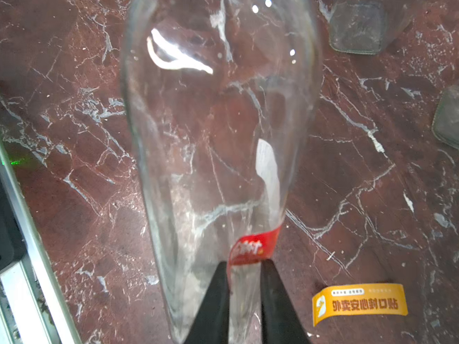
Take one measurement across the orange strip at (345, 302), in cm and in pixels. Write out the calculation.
True span ≈ 7.4 cm
Endpoints: (312, 307), (405, 296)
Span in the image = √((405 − 312)² + (307 − 296)²) = 94 px
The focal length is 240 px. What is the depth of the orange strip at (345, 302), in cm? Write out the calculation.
Distance = focal length × true span ÷ span in the image = 240 × 7.4 ÷ 94 = 18.9 cm
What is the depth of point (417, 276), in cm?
19.3
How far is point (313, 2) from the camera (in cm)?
24.1
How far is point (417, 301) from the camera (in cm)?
19.0
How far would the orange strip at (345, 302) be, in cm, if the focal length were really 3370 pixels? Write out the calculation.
Distance = focal length × true span ÷ span in the image = 3370 × 7.4 ÷ 94 = 265.3 cm
